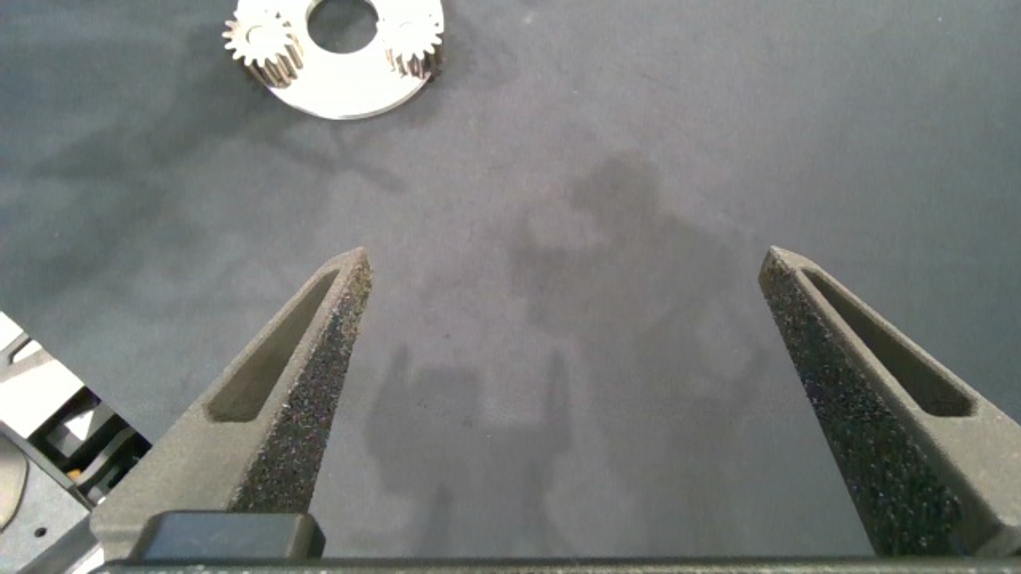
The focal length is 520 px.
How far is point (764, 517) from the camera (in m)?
0.35
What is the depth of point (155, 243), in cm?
32.9
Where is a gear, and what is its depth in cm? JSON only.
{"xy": [412, 34], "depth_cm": 33.9}
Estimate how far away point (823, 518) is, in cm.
35.6
